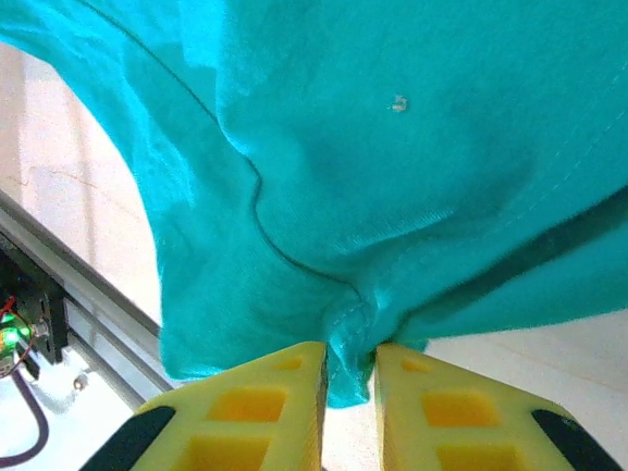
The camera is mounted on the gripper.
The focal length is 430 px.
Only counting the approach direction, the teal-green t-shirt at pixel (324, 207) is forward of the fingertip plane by 0.029 meters.
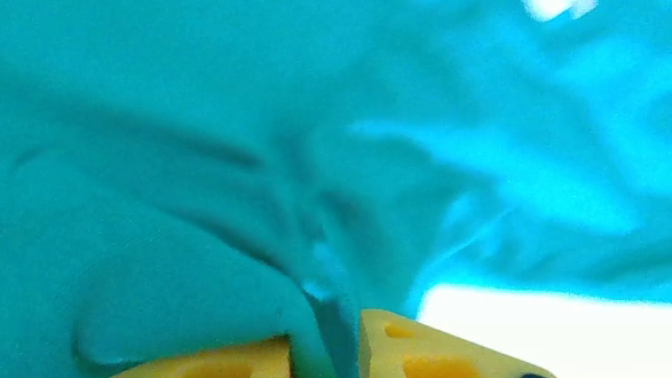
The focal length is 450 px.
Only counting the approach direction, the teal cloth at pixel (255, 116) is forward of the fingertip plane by 0.047 meters.
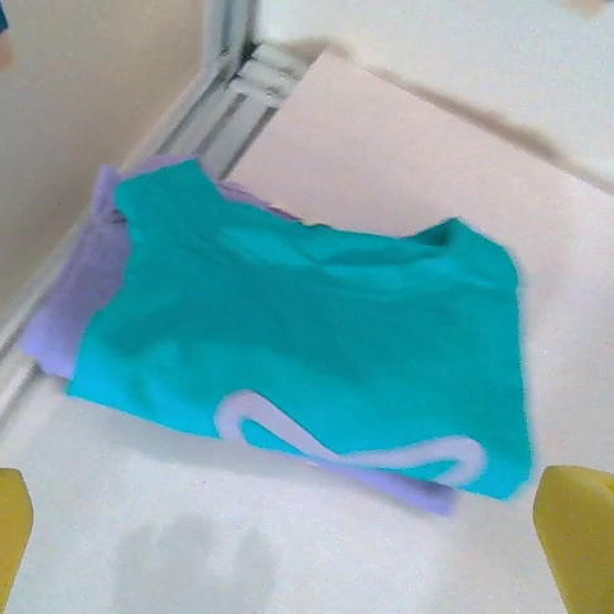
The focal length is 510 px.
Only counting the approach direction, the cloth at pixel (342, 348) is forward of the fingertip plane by 0.146 meters.
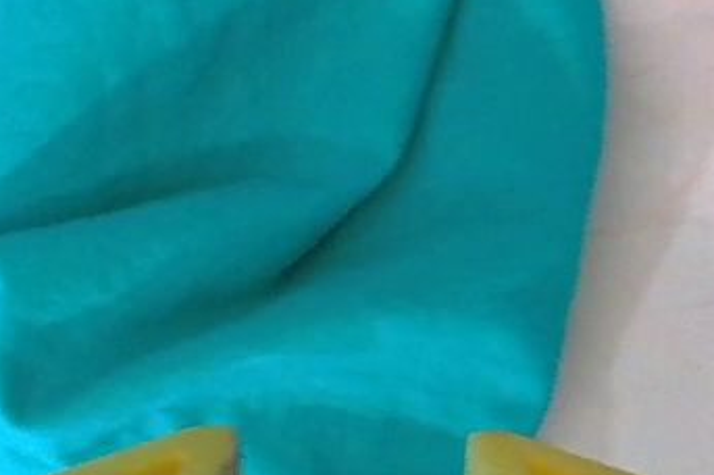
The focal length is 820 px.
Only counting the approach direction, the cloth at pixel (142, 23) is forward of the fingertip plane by 0.095 meters.
